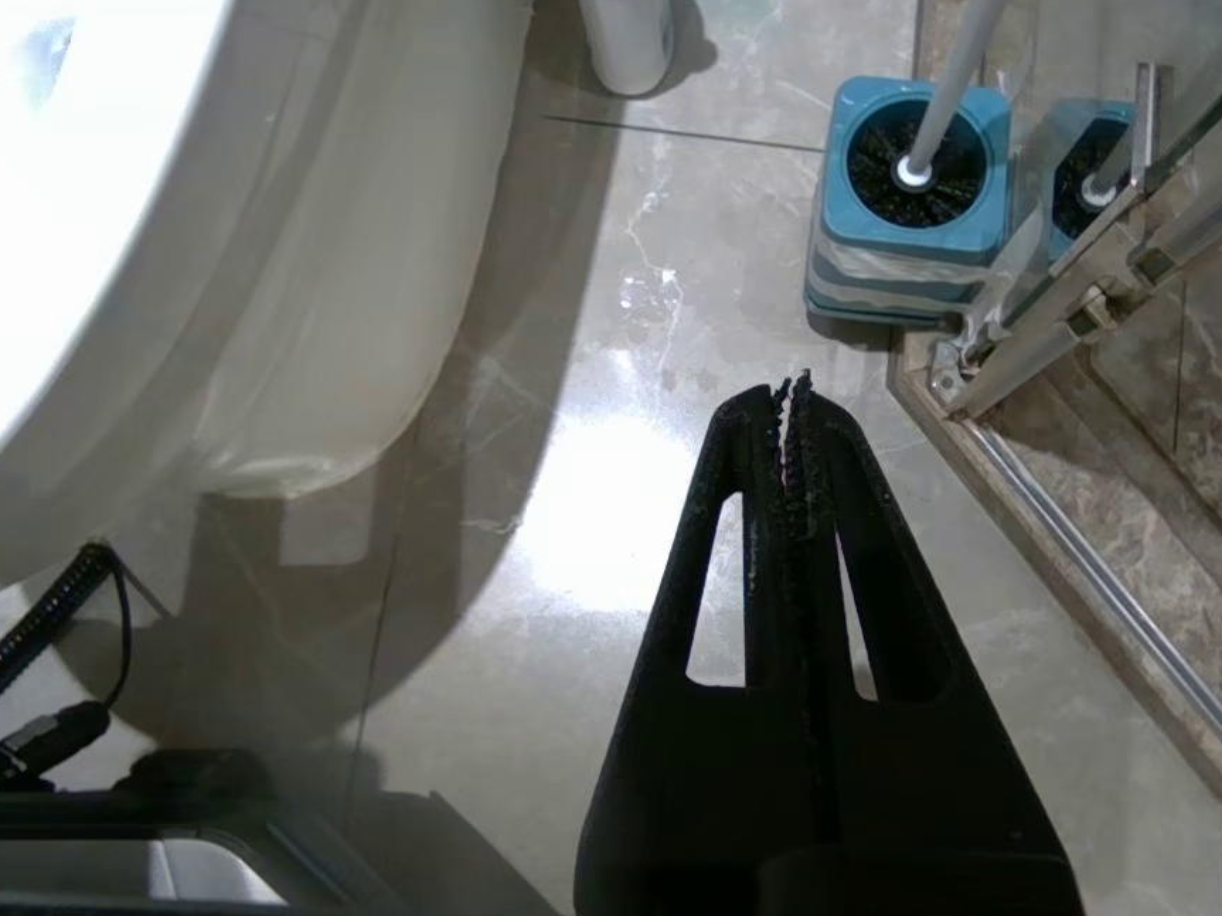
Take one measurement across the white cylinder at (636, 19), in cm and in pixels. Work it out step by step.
Actual size ≈ 6.1 cm
Endpoints: (585, 28), (672, 13)
Size in the image = sqrt((672 - 585)^2 + (28 - 13)^2) = 88 px
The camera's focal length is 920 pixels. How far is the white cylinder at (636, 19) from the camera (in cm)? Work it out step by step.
Depth = focal length * actual size / size in the image = 920 * 6.1 / 88 = 63.8 cm
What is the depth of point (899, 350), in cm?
64.3
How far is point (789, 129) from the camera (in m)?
0.696
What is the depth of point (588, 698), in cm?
63.4
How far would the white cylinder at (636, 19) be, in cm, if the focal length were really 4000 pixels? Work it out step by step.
Depth = focal length * actual size / size in the image = 4000 * 6.1 / 88 = 277.3 cm
